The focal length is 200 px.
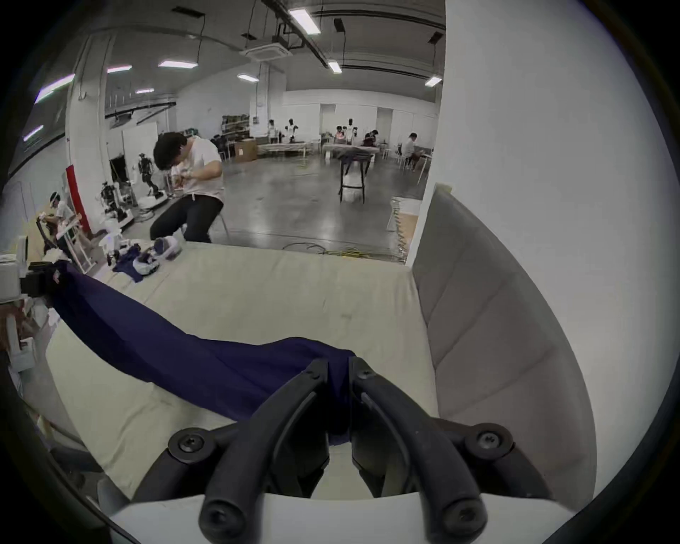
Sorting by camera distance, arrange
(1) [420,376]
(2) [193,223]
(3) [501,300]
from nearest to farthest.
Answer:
(3) [501,300] < (1) [420,376] < (2) [193,223]

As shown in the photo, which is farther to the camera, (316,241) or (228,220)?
(228,220)

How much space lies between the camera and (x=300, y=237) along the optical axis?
2.051 metres

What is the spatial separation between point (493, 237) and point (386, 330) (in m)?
0.410

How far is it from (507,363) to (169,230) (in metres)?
1.768

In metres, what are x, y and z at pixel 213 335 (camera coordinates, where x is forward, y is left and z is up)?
(0.535, 0.397, -0.196)

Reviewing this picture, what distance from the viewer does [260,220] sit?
7.666 ft

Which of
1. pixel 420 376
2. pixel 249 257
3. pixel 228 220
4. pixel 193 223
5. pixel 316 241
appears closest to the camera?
pixel 420 376

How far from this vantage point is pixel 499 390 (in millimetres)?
222

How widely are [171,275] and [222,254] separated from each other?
0.277 metres

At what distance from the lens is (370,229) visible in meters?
2.252

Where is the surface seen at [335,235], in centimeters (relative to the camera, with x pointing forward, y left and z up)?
(211.2, 4.4, 39.7)

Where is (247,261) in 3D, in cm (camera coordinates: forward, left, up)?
(83.0, 40.9, 4.8)

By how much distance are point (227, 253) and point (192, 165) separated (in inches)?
29.49

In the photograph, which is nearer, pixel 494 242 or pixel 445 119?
pixel 494 242

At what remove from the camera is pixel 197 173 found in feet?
3.261

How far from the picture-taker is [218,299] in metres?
0.649

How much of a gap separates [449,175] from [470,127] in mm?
239

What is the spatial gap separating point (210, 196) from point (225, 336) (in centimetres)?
109.9

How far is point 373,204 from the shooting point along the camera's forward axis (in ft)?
9.508

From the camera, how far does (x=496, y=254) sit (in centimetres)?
31.1

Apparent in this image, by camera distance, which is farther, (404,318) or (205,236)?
(205,236)

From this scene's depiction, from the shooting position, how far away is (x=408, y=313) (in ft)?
2.177
